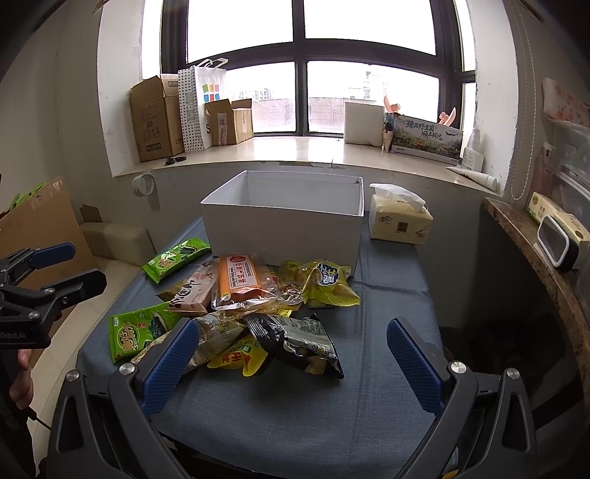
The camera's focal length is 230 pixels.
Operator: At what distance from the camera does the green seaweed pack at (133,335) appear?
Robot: 10.4 inches
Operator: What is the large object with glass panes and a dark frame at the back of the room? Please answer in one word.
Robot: Window
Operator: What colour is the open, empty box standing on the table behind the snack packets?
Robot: White
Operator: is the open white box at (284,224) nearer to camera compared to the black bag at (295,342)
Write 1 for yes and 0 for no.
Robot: 0
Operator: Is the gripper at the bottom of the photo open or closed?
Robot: The gripper is open.
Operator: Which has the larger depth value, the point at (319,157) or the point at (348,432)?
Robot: The point at (319,157)
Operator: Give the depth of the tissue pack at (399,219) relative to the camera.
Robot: 17.3 inches
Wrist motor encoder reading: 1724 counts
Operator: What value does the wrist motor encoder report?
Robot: 1724 counts
